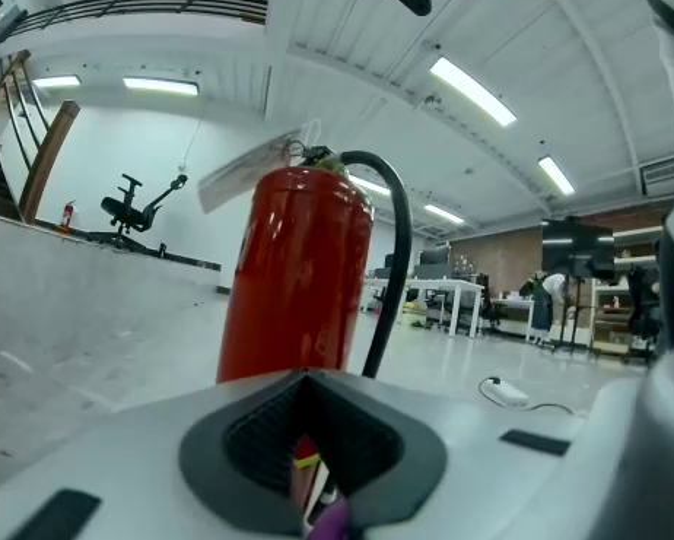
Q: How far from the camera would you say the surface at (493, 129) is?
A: 97.6 inches
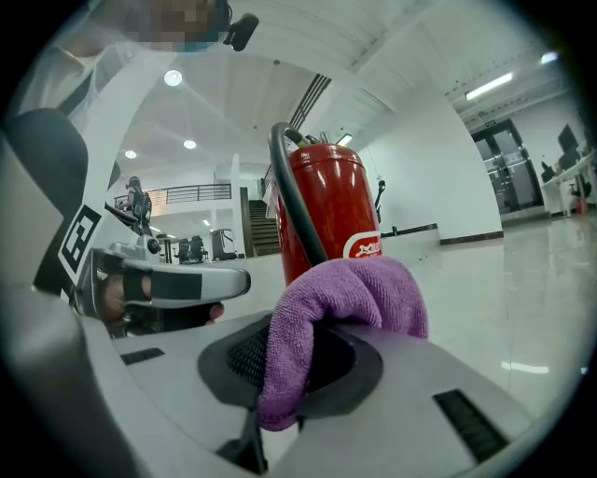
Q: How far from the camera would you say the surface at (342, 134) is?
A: 109.4 inches
